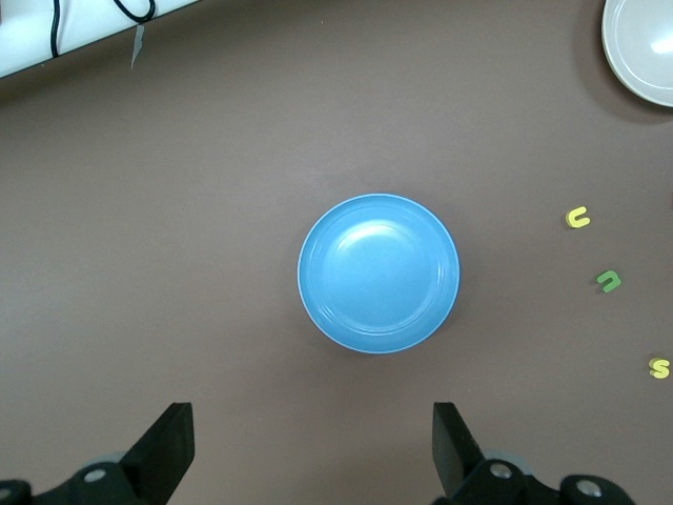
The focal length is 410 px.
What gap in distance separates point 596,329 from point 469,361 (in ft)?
0.551

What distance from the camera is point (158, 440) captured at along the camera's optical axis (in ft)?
0.400

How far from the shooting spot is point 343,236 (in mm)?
516

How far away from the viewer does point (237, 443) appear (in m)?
0.552

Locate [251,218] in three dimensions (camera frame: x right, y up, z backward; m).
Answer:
(-0.113, 0.050, -0.526)

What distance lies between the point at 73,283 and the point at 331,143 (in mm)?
392

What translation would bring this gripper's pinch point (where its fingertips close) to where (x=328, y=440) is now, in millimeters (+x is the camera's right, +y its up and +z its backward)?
(-5, -184, -382)

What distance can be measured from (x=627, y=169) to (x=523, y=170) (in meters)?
0.129

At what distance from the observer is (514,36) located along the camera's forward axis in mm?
496

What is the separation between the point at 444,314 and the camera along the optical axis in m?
0.502

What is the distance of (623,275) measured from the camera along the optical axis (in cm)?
51.4

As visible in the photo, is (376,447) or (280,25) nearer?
(280,25)

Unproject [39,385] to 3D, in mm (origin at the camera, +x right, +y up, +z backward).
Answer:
(-414, -177, -556)

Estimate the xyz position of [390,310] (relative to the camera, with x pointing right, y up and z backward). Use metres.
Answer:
(0.065, -0.069, -0.523)

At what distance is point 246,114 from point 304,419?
1.333 feet

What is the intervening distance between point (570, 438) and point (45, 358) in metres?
0.715

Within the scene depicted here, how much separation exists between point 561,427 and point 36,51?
846 mm

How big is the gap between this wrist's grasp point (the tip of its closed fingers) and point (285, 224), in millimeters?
380

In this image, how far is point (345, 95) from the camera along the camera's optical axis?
509mm

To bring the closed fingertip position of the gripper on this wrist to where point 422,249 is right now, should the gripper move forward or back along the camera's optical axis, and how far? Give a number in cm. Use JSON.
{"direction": "forward", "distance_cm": 34.9}

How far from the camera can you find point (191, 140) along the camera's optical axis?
1.709ft

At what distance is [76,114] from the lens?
52.4 centimetres

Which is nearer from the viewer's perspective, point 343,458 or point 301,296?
point 301,296

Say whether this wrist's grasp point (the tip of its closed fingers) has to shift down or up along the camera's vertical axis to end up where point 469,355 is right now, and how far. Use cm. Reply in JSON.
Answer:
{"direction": "down", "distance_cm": 6.5}

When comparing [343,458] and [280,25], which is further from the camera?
[343,458]
